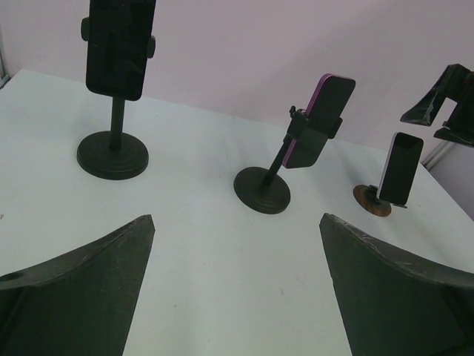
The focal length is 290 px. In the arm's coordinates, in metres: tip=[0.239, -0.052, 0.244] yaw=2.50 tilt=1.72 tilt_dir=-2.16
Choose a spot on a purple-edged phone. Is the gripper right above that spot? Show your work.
Purple-edged phone: at (322, 119)
Spot straight below the gripper: below the picture
Error right in the picture ≈ 0.142 m
Error up in the picture ≈ 0.260 m
Picture right, in the arm's axes = (cos(yaw), sin(yaw)) = (cos(2.50), sin(2.50)) = (-0.801, 0.598)
Picture up, in the arm's axes = (-sin(yaw), cos(yaw)) = (-0.598, -0.801)
Move = error right × picture right + error up × picture up = 0.142 × (-0.801, 0.598) + 0.260 × (-0.598, -0.801) = (-0.269, -0.123) m
New position = tip + move = (0.239, -0.052) + (-0.269, -0.123) = (-0.030, -0.175) m
Distance to move = √((-0.269)² + (-0.123)²) = 0.296 m
Lined up (within 0.02 m)? 0.296 ≥ 0.02, so no
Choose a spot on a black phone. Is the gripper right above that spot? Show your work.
Black phone: at (119, 44)
Spot straight below the gripper: below the picture
Error right in the picture ≈ -0.141 m
Error up in the picture ≈ 0.280 m
Picture right, in the arm's axes = (cos(yaw), sin(yaw)) = (cos(2.50), sin(2.50)) = (-0.801, 0.598)
Picture up, in the arm's axes = (-sin(yaw), cos(yaw)) = (-0.598, -0.801)
Move = error right × picture right + error up × picture up = -0.141 × (-0.801, 0.598) + 0.280 × (-0.598, -0.801) = (-0.054, -0.309) m
New position = tip + move = (0.239, -0.052) + (-0.054, -0.309) = (0.185, -0.361) m
Distance to move = √((-0.054)² + (-0.309)²) = 0.314 m
Lined up (within 0.02 m)? 0.314 ≥ 0.02, so no
